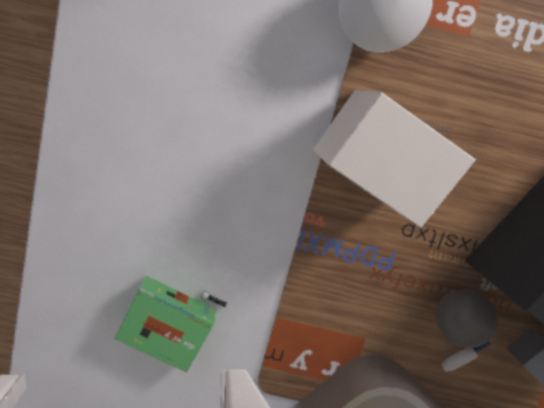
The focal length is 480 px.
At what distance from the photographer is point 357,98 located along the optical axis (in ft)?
1.074

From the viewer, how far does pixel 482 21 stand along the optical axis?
1.130 feet

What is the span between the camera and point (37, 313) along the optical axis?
1.263 feet

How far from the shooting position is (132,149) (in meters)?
0.356

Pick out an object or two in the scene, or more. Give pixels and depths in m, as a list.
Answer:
- cube (537, 356): 0.383 m
- ball (386, 3): 0.285 m
- plug (462, 357): 0.399 m
- bolt (212, 299): 0.383 m
- box (167, 324): 0.366 m

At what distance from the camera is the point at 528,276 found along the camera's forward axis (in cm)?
32.1

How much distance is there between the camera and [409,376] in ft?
1.305

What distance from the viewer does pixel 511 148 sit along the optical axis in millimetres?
368
